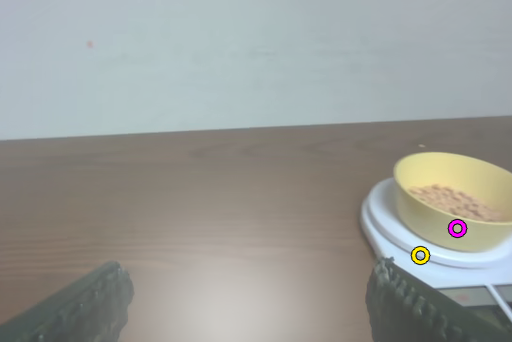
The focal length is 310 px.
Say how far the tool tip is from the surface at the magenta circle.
About 9.4 in.
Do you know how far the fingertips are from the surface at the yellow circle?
About 9.9 in.
